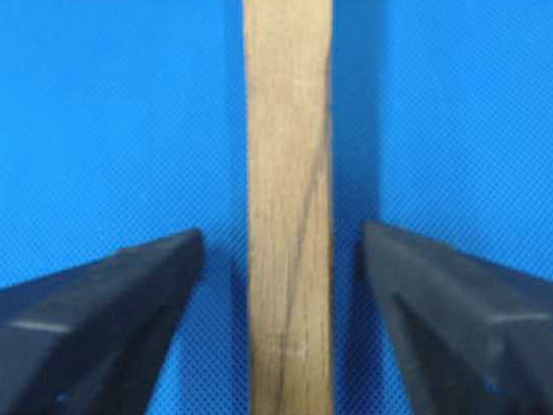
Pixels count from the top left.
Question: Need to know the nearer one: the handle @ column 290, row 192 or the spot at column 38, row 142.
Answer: the handle @ column 290, row 192

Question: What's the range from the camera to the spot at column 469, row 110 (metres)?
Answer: 0.158 m

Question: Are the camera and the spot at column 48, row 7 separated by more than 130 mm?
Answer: yes

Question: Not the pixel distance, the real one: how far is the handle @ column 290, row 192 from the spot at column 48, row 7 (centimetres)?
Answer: 8.9 cm

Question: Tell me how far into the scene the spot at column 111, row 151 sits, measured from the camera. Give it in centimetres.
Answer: 16.3 cm

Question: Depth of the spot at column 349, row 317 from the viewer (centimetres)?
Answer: 14.8 cm

